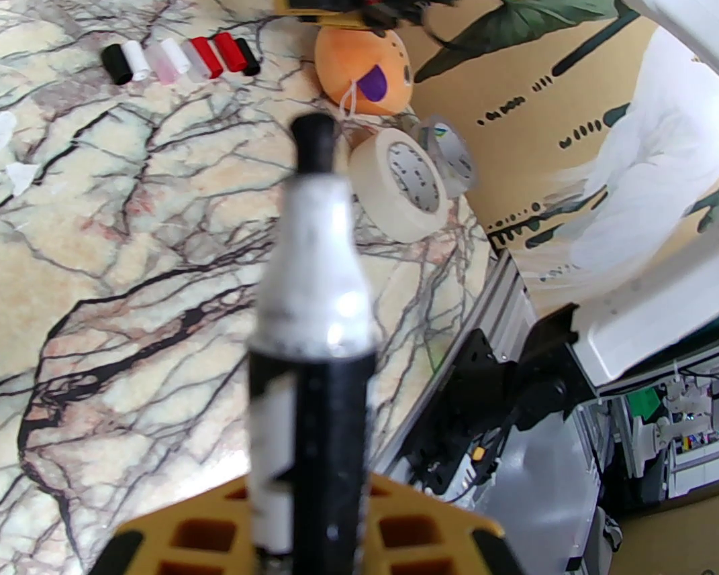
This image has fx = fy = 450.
the point at <432, 573> observed depth: 62 mm.
Euclidean distance the point at <432, 573> to the point at <31, 304>: 221 mm.
d(the point at <537, 356>, the point at <431, 491>): 147 mm.
viewer distance to the point at <431, 491>: 362 mm.
